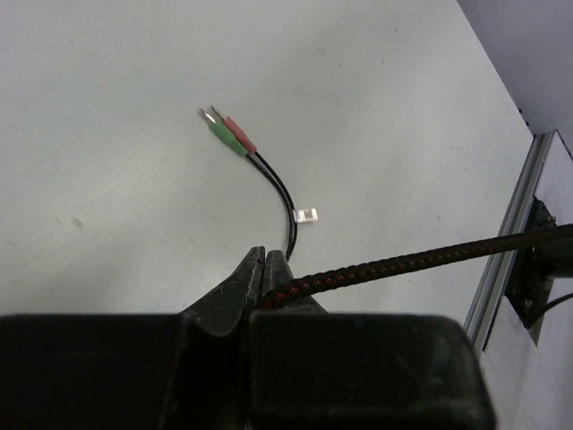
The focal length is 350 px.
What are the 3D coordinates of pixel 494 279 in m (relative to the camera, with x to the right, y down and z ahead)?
(0.290, 0.082, 0.470)

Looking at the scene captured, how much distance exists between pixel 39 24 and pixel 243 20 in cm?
15.8

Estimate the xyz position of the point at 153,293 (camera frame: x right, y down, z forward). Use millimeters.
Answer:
(-83, 49, 230)

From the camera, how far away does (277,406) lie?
0.029 m

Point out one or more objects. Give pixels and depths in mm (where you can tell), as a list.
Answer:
- small white tag (306,214): 308 mm
- braided cable (403,260)

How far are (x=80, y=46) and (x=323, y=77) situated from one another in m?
0.214

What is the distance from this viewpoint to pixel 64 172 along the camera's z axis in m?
0.214

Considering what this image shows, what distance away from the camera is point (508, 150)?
1.781ft

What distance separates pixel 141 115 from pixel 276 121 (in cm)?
11.4

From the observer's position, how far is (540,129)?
0.660 meters

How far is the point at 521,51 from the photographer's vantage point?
587 mm

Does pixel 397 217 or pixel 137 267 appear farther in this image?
pixel 397 217

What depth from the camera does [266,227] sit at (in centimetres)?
28.5

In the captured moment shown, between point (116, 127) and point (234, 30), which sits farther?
point (234, 30)

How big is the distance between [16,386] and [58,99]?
238 millimetres

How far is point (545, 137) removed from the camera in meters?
0.653

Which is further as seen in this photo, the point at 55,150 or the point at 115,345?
the point at 55,150

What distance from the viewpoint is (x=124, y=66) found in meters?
0.244
